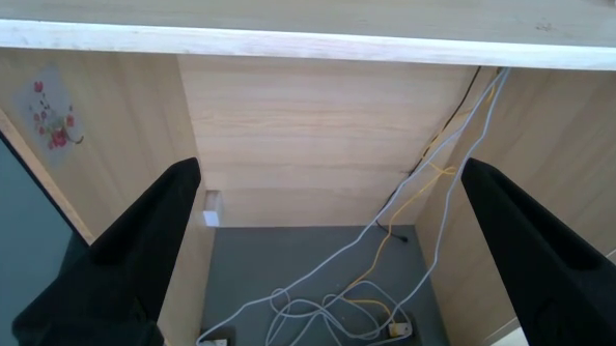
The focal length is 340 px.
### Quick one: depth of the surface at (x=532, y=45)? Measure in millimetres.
255

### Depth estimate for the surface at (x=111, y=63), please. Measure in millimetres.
475

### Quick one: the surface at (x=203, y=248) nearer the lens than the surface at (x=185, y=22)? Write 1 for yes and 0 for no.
0

